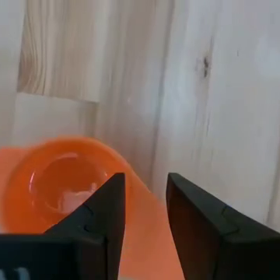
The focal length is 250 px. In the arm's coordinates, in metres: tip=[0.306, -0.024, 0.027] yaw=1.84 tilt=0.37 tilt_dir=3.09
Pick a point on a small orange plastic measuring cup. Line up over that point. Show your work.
Small orange plastic measuring cup: at (54, 183)
Spot straight below the gripper: (134, 173)
Gap right in the picture ≈ -0.044 m
Gap up in the picture ≈ -0.005 m
Picture right, in the arm's axes = (cos(yaw), sin(yaw)) = (cos(1.84), sin(1.84)) = (-0.266, 0.964)
Picture up, in the arm's axes = (-sin(yaw), cos(yaw)) = (-0.964, -0.266)
Move = gap right × picture right + gap up × picture up = -0.044 × (-0.266, 0.964) + (-0.005) × (-0.964, -0.266) = (0.017, -0.041) m
Goal = tip + move = (0.306, -0.024) + (0.017, -0.041) = (0.323, -0.065) m
Length of the move = √(0.017² + (-0.041)²) = 0.044 m
Lined up before the move (within 0.02 m)? 0.044 ≥ 0.02, so no
